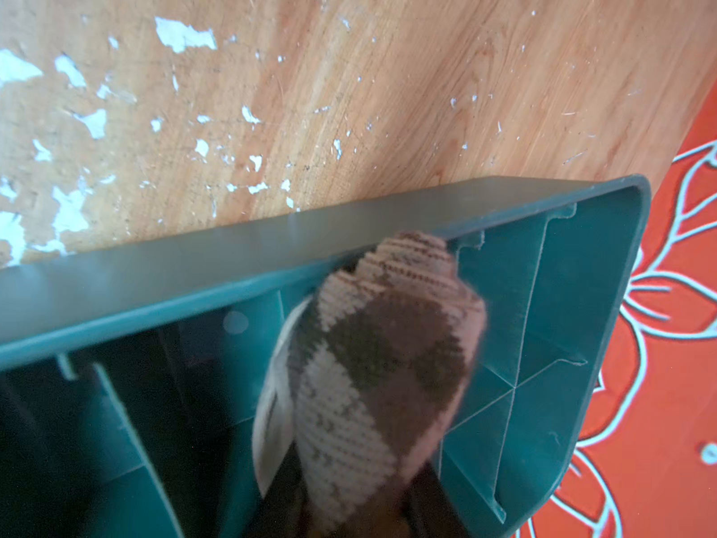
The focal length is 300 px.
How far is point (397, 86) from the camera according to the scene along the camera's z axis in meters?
0.161

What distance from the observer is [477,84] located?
0.186 metres

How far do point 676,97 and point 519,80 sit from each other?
25.5 centimetres

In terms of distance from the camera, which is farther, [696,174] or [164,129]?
[696,174]

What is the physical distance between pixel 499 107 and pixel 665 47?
0.219m

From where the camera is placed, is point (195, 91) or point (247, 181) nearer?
point (195, 91)

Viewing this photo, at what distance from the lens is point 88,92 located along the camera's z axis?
0.104 metres

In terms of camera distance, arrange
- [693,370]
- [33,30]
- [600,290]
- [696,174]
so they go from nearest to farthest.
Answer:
[33,30] < [600,290] < [693,370] < [696,174]

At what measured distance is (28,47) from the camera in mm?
93

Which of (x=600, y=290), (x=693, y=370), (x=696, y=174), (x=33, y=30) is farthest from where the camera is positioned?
(x=696, y=174)

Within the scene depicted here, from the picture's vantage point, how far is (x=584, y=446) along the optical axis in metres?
0.396

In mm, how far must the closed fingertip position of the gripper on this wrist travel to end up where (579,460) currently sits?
452

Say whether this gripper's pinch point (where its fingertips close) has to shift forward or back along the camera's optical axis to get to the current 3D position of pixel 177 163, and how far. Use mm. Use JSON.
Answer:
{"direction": "forward", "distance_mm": 28}

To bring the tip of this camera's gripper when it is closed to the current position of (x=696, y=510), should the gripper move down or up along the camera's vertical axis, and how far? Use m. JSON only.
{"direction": "down", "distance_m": 0.181}

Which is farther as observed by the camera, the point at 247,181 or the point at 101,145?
the point at 247,181

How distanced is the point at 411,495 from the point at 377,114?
156mm

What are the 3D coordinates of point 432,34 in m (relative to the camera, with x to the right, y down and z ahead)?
(0.040, -0.119, 0.161)

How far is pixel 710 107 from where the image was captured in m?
0.364

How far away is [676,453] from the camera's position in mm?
335

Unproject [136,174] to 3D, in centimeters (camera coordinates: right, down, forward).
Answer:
(-8.9, -3.5, 11.8)

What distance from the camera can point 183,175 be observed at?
4.97 inches

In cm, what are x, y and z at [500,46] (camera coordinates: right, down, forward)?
(8.8, -12.9, 18.5)

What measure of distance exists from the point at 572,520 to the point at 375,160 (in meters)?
0.490

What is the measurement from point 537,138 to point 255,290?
0.246m

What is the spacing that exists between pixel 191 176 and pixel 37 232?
0.056 metres

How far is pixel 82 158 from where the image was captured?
10.9cm

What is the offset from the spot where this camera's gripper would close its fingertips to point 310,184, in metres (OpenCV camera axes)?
(-0.022, -0.089, 0.059)
